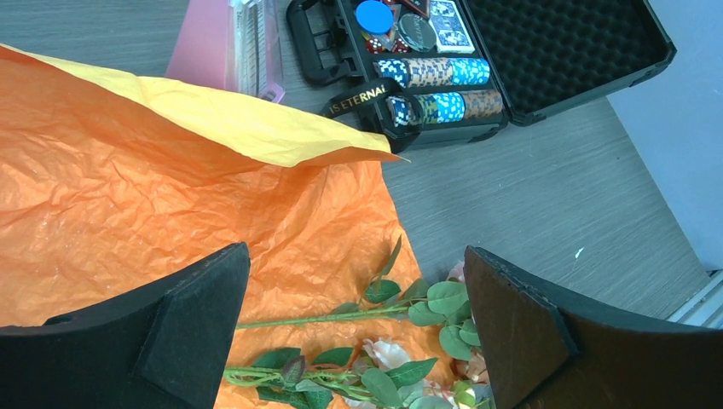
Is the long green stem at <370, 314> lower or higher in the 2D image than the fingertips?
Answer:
lower
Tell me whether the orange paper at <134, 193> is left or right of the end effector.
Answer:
left
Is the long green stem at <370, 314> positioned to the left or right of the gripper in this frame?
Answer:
right
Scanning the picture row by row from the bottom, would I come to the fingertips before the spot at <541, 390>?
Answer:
no
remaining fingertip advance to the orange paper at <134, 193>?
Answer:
6.2 in
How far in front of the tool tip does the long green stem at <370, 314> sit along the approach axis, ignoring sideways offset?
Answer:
3.2 in
